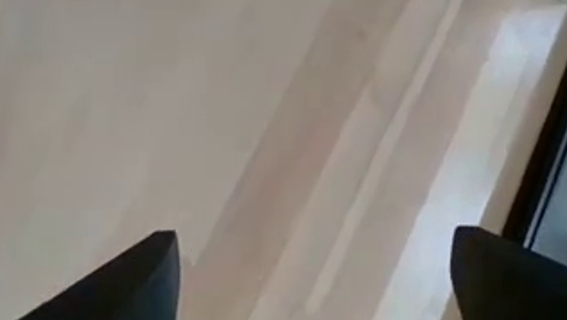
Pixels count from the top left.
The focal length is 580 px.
Input: From where the camera sits, does the spot at 69,317 lie nearer than the spot at 253,42? Return JSON.
Output: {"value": true}
Input: Estimate how far from the lens the spot at 519,20 is. [cm] Return JSON.
Output: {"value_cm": 45.7}
Input: Report the depth value at the spot at 392,315. [cm] Return JSON.
Output: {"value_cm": 39.3}
Input: Range to the spot at 526,144 (cm)? Return JSON.
Output: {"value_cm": 48.0}
Input: How far does the spot at 95,65 sit from the spot at 392,315 (cm)? Return JSON.
Output: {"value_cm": 25.4}
Input: which is deeper the spot at 209,175 or the spot at 95,65
Return JSON.
Output: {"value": "spot at 209,175"}
Input: What's the 3D distance the spot at 253,42 to the spot at 209,175 (cm)? Return JSON.
Output: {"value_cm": 7.3}
